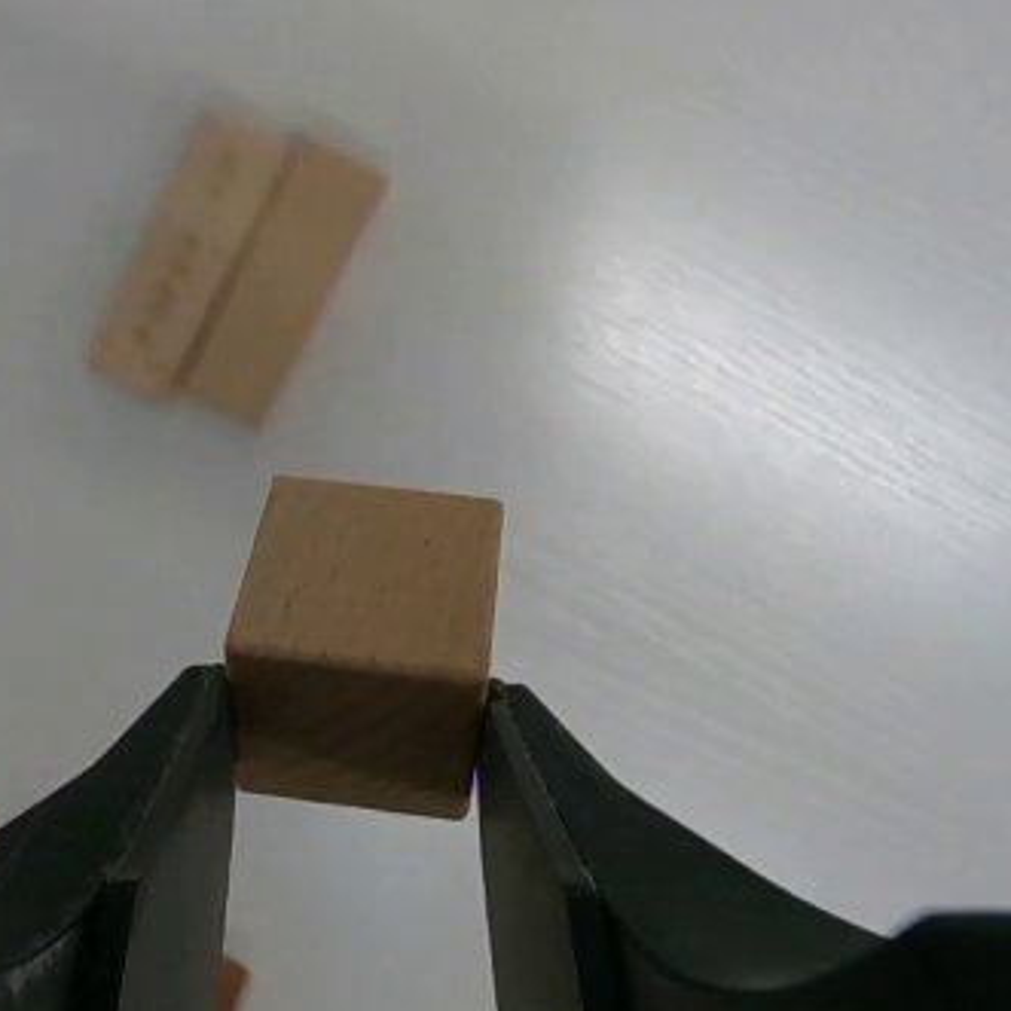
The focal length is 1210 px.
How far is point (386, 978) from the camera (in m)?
0.369
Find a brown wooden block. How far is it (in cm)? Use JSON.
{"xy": [361, 630], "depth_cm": 13.6}
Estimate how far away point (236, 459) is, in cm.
33.7
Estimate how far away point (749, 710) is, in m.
0.338
